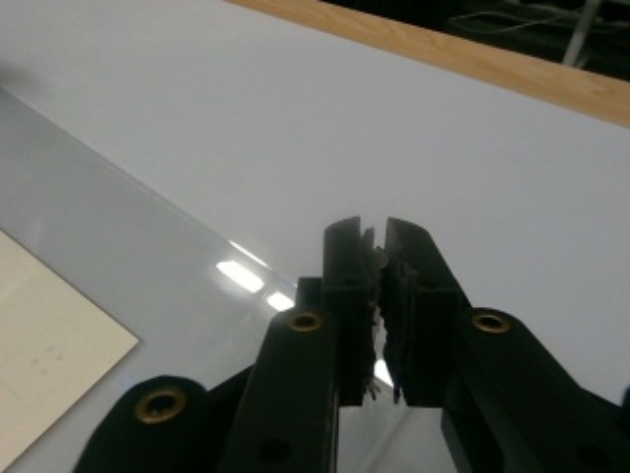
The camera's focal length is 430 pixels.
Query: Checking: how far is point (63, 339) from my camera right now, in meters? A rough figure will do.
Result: 0.16 m.
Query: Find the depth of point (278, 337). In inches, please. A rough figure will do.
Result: 3 in.
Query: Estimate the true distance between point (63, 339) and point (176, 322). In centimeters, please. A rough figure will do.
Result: 4 cm.
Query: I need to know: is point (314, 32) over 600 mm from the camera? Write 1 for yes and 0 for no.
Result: 0
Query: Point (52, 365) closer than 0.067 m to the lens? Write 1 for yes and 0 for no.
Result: 0
